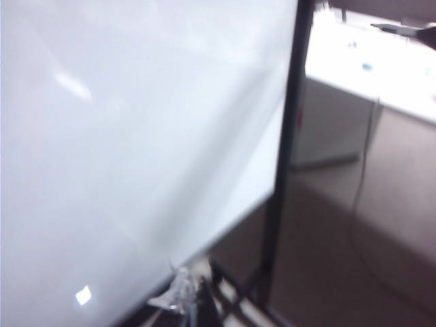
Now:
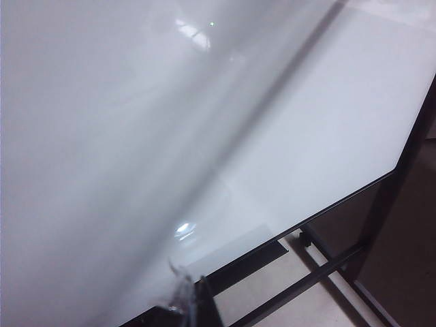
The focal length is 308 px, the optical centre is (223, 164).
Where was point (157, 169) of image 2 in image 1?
[21, 206]
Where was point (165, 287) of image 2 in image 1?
out of view
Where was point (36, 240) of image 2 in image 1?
out of view
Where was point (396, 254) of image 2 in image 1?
[297, 270]
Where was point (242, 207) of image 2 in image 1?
[133, 240]
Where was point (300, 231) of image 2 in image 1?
[210, 267]
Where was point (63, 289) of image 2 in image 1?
out of view
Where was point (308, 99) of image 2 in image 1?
[179, 124]
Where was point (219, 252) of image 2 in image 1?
[113, 296]
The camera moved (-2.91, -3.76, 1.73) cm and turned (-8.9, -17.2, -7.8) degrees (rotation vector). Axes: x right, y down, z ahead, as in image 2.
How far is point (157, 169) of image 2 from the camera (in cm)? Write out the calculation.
In image 1: (21, 206)
Lens distortion: small
Corrected for the turn = (21, 206) rotated by (8.9, 17.2, 7.8) degrees = (134, 137)
Parallax in y = 137 - 169 = -32 px
Pixels from centre = 137 - 164 = -27 px
Depth = (focal length × move down - pixels from centre × move ahead) / parallax = (308 × (-3.76) - (-27) × 1.73) / (-32) = (-1158.08 - (-46.71)) / (-32) = -1111.37 / (-32) = 34.7 cm
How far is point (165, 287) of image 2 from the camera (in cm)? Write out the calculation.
In image 1: out of view, so can't triangulate
Depth by eye ≈ 50.4 cm
